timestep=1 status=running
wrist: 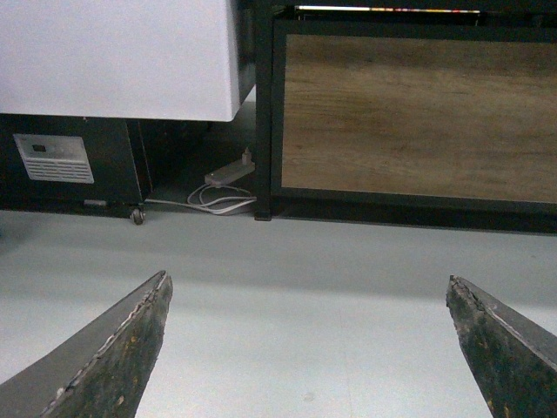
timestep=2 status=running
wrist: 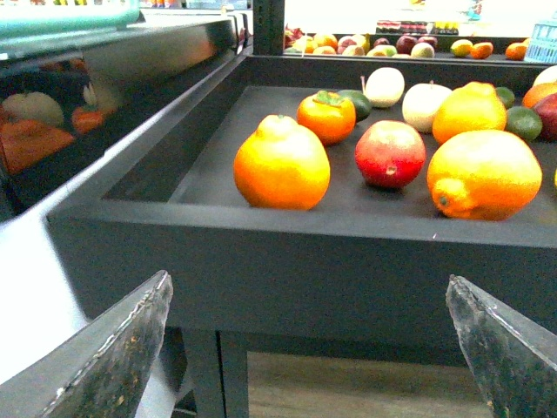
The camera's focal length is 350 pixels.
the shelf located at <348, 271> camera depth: 19.7 centimeters.
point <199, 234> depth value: 19.3 centimeters.
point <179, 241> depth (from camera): 19.6 centimeters.
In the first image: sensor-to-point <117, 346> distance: 7.2 centimeters.
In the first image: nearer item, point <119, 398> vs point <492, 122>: Point <119, 398>.
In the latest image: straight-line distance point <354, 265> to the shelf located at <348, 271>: 0.5 centimeters.
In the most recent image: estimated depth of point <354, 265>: 19.5 centimeters.
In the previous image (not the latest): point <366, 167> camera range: 97.9 centimeters.
